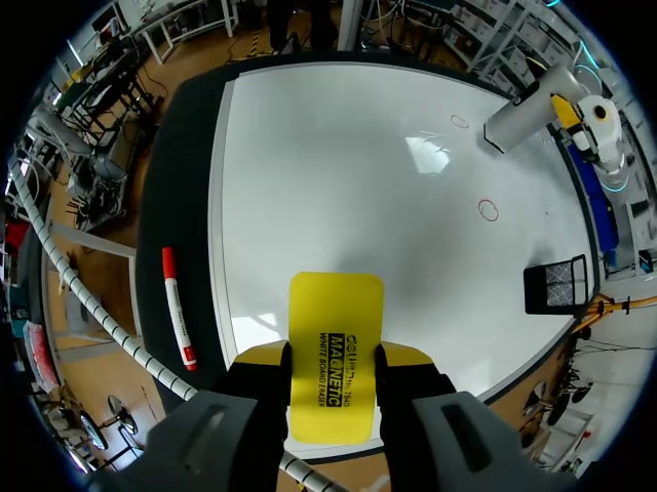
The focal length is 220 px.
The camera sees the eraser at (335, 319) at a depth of 0.105m.
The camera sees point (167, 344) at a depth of 0.187m.
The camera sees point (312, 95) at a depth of 0.256m.
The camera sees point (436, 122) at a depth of 0.267m.
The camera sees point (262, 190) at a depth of 0.223m.
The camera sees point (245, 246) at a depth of 0.211m.
